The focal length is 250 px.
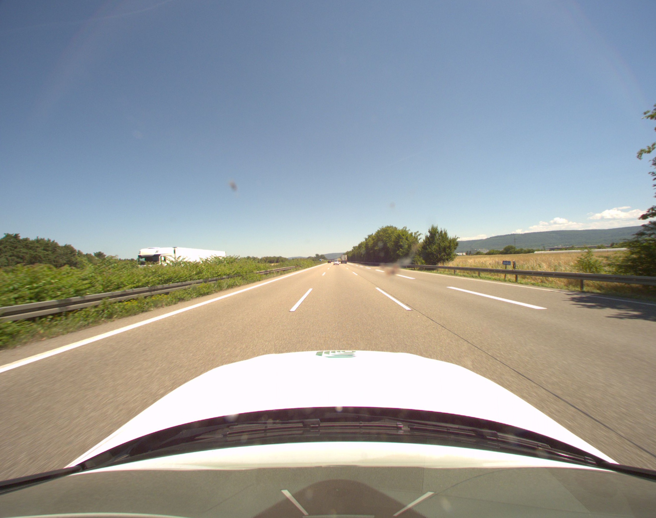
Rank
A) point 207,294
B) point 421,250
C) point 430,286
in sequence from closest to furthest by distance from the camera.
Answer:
1. point 207,294
2. point 430,286
3. point 421,250

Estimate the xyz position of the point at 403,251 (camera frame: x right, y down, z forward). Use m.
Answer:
(12.64, -1.06, 43.66)

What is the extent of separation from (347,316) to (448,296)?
533cm

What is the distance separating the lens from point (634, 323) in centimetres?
541

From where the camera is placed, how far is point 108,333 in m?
5.41

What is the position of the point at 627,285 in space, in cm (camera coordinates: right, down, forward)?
(1377, 128, 1147)

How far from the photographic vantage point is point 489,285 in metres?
13.7

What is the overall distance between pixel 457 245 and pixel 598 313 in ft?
92.9

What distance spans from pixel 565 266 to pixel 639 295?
236 inches

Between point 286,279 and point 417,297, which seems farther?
point 286,279

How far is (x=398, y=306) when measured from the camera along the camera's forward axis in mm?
7959

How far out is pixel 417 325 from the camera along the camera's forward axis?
18.7ft

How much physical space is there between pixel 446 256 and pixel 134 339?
3220cm

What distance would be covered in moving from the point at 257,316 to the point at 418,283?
11.2 metres

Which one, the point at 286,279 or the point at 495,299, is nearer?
the point at 495,299

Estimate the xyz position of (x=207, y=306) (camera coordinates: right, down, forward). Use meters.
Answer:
(-4.35, 1.67, 8.52)

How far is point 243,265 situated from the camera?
57.0 ft

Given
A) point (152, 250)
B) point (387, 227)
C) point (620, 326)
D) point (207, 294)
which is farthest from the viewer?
point (387, 227)

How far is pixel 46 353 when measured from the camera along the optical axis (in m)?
4.23

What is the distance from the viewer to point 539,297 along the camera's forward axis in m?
9.12

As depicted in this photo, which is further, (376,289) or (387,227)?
(387,227)

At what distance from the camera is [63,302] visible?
19.2ft

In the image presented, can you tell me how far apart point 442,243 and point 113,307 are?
106ft
